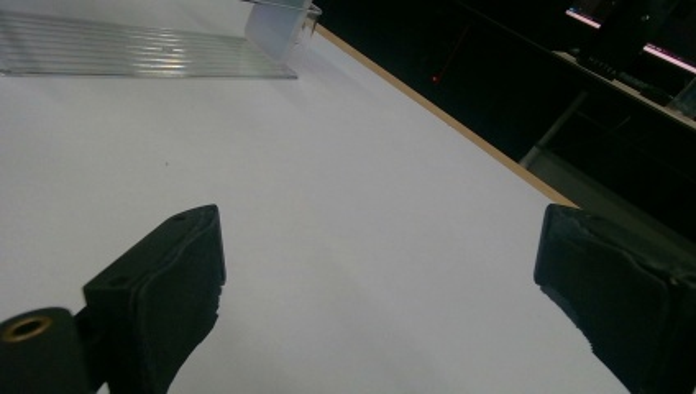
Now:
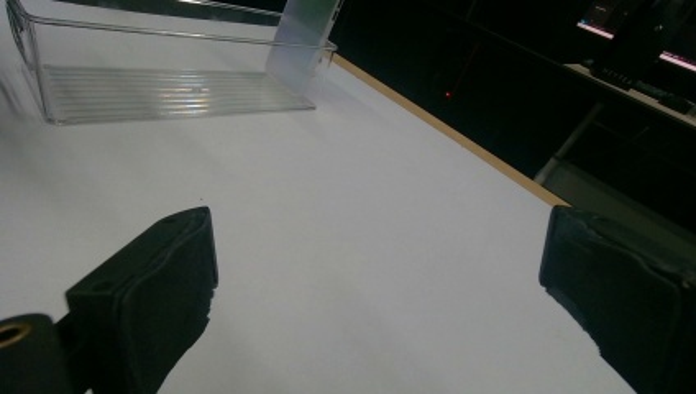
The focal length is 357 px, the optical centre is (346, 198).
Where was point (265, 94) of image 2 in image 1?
[243, 59]
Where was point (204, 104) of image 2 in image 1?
[175, 65]
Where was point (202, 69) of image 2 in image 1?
[175, 29]
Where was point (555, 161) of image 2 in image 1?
[537, 150]
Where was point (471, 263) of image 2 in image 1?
[454, 242]
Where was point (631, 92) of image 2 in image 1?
[615, 83]
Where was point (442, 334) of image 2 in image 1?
[422, 313]
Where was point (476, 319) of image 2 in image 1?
[457, 298]
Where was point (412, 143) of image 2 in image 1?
[398, 119]
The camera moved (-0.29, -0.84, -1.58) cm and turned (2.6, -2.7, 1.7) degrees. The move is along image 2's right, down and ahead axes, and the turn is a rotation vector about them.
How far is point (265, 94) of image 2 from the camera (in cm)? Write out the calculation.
Same point in image 1: (243, 59)
Lens distortion: small
Without the rotation = (243, 59) rotated by (-2.6, 2.7, -1.7) degrees = (259, 82)
Parallax in y = 82 − 94 = -12 px
Pixels from centre = 82 − 198 = -116 px
Depth = (focal length × move down − pixels from centre × move ahead) / parallax = (357 × (-0.84) − (-116) × (-1.58)) / (-12) = (-299.88 − 183.28) / (-12) = -483.16 / (-12) = 40.3 cm
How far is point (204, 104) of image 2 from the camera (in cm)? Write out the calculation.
Same point in image 1: (175, 65)
Lens distortion: small
Without the rotation = (175, 65) rotated by (-2.6, 2.7, -1.7) degrees = (194, 90)
Parallax in y = 90 − 104 = -14 px
Pixels from centre = 90 − 198 = -108 px
Depth = (focal length × move down − pixels from centre × move ahead) / parallax = (357 × (-0.84) − (-108) × (-1.58)) / (-14) = (-299.88 − 170.64) / (-14) = -470.52 / (-14) = 33.6 cm
